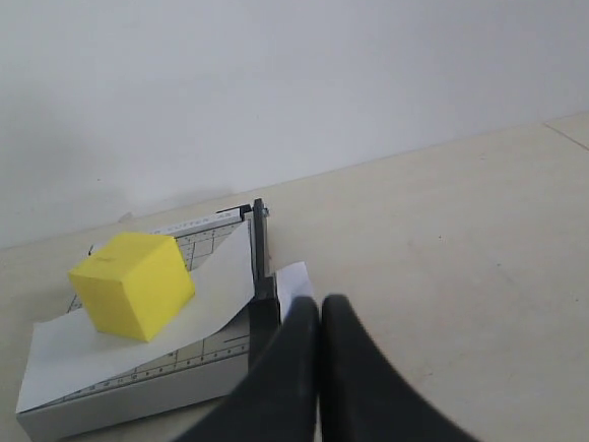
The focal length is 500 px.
How should the jaws travel relative to themselves to get to the paper seen at (x=73, y=356)?
1. right: 0.194m, down: 0.186m, forward: 0.238m
2. left: 0.194m, up: 0.186m, forward: 0.238m
3. right: 0.194m, up: 0.186m, forward: 0.238m
4. left: 0.194m, down: 0.186m, forward: 0.238m
=> 4
Checking alignment with the cube: does the arm go left or right?
1. right
2. left
=> 2
Looking down the gripper's axis, how far ahead of the tips is the cube?
1. 0.238m
2. 0.620m
3. 1.001m
4. 0.384m
=> 1
